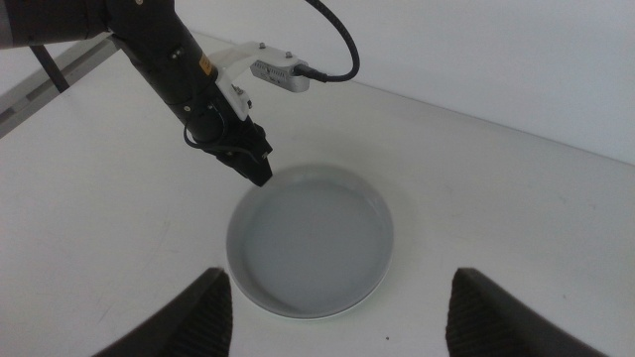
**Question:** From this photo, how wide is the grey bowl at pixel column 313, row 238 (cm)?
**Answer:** 18.8 cm

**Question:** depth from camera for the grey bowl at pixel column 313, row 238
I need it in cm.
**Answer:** 51.7 cm

